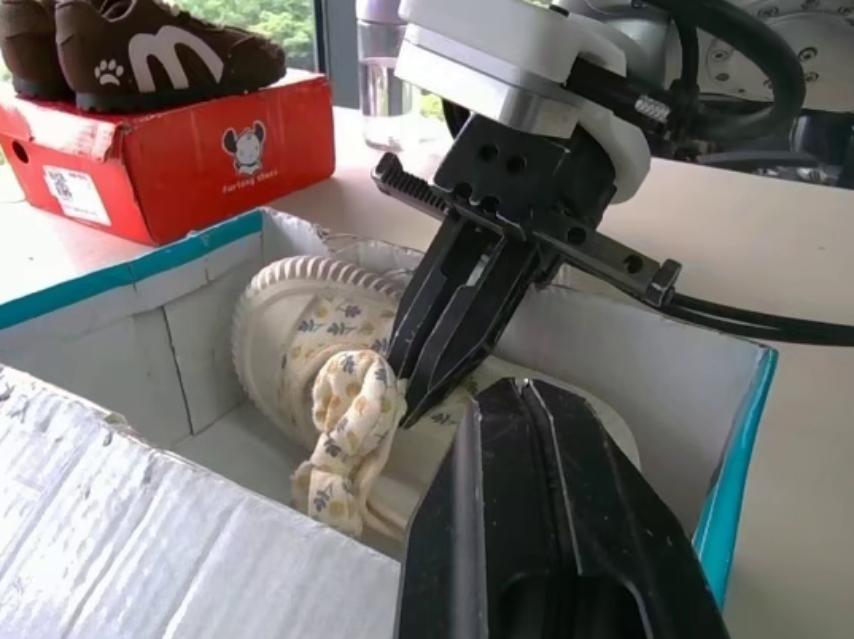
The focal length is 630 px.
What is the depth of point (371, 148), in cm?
61.8
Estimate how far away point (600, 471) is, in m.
0.068
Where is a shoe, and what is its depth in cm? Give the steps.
Position in the image: (135, 54)
Edge pixels: (59, 57), (257, 35)
Size in pixels = sqrt((257 - 59)^2 + (57 - 35)^2) = 199 px
True size ≈ 12.4 cm
Distance = focal length * true size / size in pixels = 630 * 12.4 / 199 = 39.3 cm
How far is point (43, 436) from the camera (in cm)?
13.8
